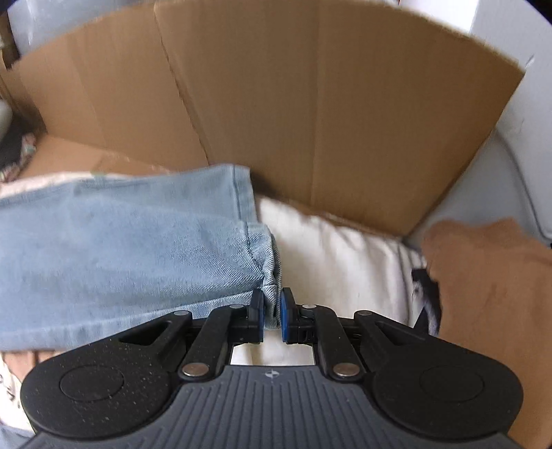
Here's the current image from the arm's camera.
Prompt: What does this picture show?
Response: A black two-fingered gripper is pinching a piece of blue-grey fabric that lies on pale cloth in front of a brown cardboard panel.

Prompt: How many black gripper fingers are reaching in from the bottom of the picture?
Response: Two

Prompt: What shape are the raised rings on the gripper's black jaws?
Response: Round

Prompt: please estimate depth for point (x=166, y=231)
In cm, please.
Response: 18.2 cm

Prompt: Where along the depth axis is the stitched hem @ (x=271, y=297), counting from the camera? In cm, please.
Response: 13.7 cm

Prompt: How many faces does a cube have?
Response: A cube has six faces.

